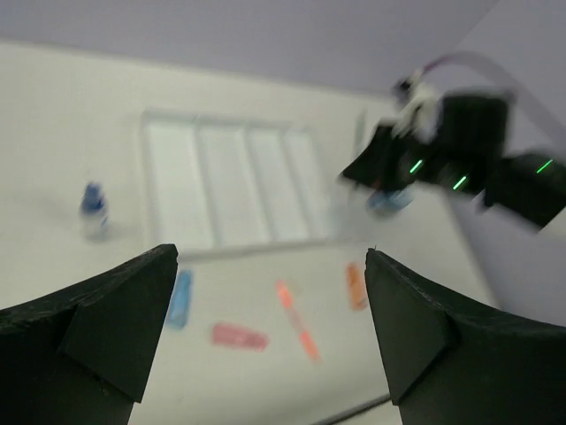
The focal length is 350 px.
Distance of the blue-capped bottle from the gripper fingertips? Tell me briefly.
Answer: I'd put it at 361mm.
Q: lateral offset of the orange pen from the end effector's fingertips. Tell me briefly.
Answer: Something like 26mm to the right.
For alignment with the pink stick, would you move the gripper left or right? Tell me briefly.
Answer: The answer is left.
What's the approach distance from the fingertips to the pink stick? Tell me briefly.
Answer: The pink stick is 102mm ahead.
